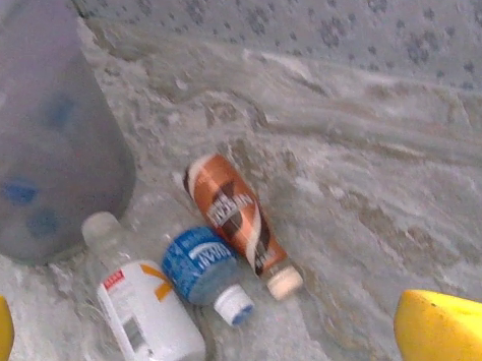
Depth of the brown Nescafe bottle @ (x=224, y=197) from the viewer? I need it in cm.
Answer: About 40.0 centimeters.
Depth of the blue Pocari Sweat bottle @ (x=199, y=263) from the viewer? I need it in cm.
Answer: About 35.9 centimeters.
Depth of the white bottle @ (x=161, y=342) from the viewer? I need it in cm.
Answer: About 32.3 centimeters.
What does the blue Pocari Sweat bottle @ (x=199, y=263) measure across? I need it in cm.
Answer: About 5.9 centimeters.
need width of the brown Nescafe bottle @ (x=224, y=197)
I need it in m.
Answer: About 0.046 meters.
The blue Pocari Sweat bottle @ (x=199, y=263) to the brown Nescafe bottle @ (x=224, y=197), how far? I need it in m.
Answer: About 0.074 meters.
